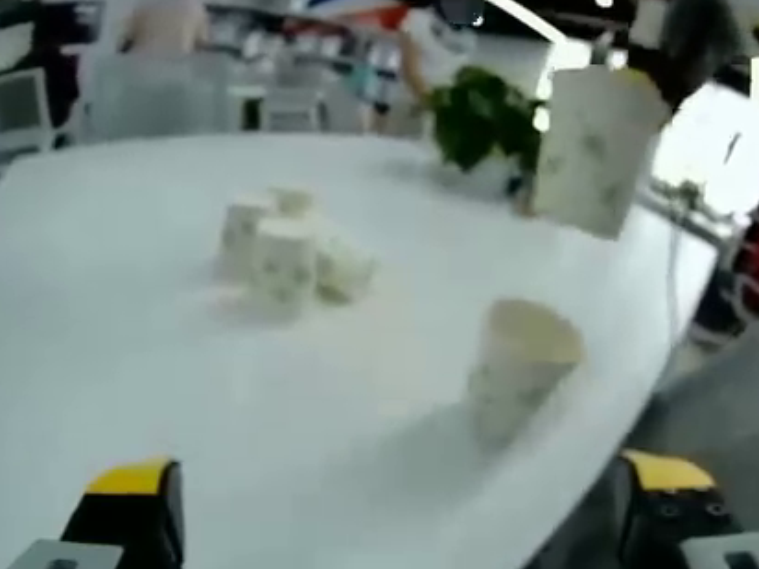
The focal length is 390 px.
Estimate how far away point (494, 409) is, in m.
0.250
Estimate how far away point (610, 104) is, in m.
0.153
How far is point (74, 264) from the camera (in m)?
0.342
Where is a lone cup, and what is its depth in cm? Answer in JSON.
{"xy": [518, 365], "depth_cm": 22.1}
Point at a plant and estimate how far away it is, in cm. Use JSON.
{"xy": [481, 120], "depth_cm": 76.7}
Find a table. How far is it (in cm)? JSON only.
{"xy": [128, 396], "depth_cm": 23.0}
